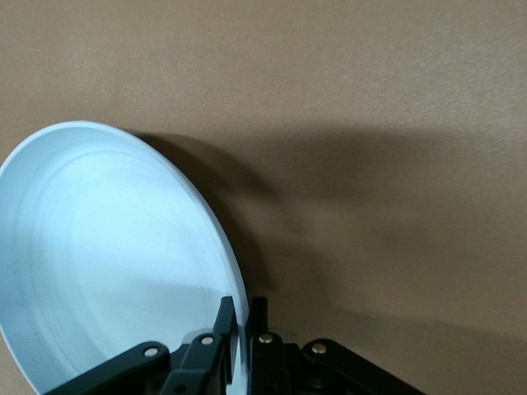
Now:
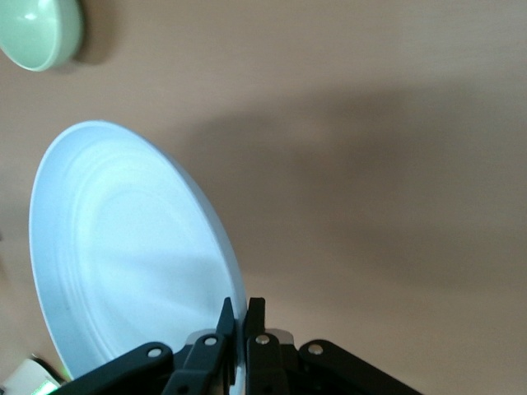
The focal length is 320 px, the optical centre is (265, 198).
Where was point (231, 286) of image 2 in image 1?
moved
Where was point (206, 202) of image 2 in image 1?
moved
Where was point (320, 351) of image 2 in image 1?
on the gripper
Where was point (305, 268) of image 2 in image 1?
out of view
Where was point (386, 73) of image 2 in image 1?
out of view
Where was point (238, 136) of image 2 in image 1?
out of view
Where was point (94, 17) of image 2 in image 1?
out of view
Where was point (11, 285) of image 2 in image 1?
out of view
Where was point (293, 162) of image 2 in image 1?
out of view
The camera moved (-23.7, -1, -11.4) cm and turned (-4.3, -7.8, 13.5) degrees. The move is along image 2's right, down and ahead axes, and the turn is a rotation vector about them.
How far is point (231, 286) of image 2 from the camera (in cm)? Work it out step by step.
Match in image 1: it moved, so can't triangulate
Depth by eye ≈ 13.5 cm
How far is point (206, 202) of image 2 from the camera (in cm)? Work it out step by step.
Match in image 1: it moved, so can't triangulate
Depth by eye ≈ 13.9 cm
